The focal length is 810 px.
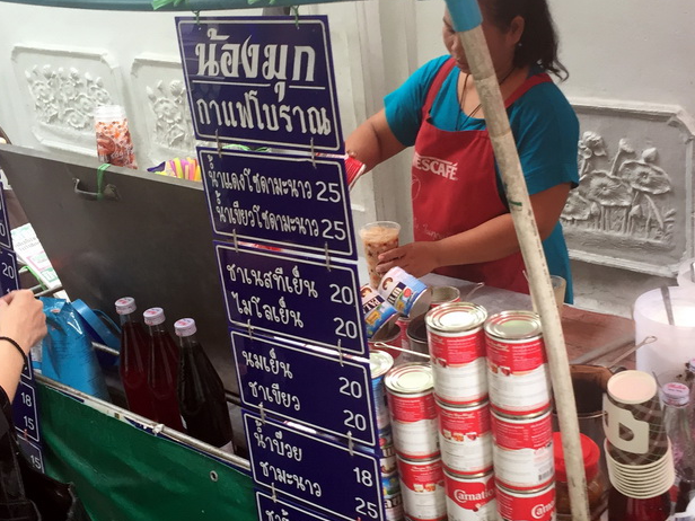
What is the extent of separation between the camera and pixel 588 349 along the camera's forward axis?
153cm

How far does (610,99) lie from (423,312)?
157 centimetres

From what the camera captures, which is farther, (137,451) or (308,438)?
(137,451)

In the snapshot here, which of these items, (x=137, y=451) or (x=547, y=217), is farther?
(x=547, y=217)

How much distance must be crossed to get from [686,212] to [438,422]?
199 centimetres

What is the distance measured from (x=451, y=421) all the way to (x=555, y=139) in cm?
115

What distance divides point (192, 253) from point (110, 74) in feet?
10.4

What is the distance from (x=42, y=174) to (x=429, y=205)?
3.36ft

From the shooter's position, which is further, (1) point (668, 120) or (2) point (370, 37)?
(2) point (370, 37)

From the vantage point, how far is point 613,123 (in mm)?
2783

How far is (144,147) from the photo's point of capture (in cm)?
439

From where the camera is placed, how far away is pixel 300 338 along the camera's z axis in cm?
109

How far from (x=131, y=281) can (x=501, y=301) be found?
745mm

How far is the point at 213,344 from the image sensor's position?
152cm

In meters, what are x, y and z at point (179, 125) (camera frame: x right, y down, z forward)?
(-0.83, -0.67, 4.12)

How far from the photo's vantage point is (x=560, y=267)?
221cm

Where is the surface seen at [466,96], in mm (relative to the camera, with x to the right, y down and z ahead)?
(317, -435, 2164)

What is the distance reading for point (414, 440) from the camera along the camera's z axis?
1.04 meters

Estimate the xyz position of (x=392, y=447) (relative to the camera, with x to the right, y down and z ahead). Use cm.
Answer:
(6, 25, 109)

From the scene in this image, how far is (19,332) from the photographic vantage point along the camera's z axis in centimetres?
145

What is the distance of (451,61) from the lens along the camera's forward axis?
220cm

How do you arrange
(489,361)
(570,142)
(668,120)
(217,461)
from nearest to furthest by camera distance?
(489,361), (217,461), (570,142), (668,120)

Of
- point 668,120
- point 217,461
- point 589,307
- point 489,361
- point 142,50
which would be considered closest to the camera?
point 489,361
